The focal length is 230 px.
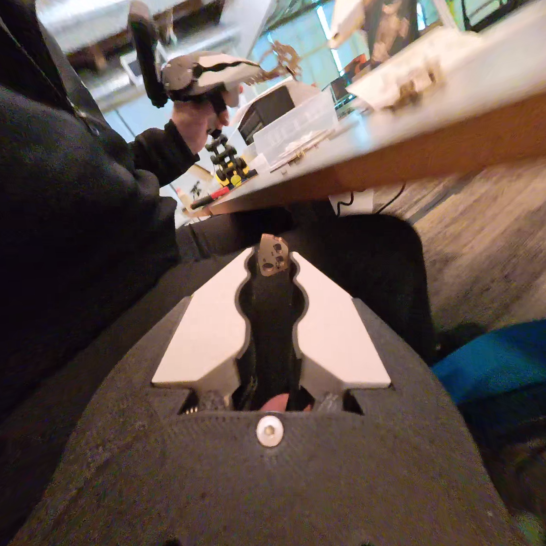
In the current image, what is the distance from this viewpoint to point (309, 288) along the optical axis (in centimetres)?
9.9

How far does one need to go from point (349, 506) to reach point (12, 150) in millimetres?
252

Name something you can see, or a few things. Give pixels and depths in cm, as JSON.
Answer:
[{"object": "small pale holed plate", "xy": [272, 254], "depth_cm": 14.0}, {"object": "table", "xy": [413, 142], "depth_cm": 12.6}]

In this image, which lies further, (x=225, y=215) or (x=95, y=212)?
(x=225, y=215)

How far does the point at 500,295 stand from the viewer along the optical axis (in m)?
0.73

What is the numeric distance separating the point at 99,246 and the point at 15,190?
6.9 centimetres

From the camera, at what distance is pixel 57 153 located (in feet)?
0.58

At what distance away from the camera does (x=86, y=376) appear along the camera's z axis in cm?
17.9

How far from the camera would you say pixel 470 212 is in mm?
1111

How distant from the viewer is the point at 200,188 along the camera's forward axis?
1820mm

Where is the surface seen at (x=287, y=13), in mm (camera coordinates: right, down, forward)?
(270, -4971, 4393)

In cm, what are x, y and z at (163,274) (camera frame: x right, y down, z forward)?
(-13.1, 0.2, 27.5)

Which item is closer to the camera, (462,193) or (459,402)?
(459,402)

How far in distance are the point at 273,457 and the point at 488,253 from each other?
3.854 ft

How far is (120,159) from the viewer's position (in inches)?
10.94

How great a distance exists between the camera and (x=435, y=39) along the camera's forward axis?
1.163 ft

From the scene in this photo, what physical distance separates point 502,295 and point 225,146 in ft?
4.95

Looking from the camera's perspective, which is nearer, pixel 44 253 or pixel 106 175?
pixel 44 253
